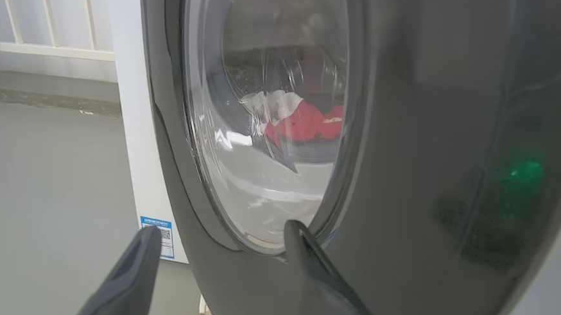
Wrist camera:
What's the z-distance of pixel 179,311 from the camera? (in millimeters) 551 mm.
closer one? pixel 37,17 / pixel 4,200 Pixel 4,200.
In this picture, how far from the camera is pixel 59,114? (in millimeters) 1194 mm.
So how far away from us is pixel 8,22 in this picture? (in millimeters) 1074 mm.
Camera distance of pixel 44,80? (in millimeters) 1220 mm.
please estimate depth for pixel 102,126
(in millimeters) 1167 mm.
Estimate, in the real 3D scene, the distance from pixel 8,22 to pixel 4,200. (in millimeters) 803 mm.
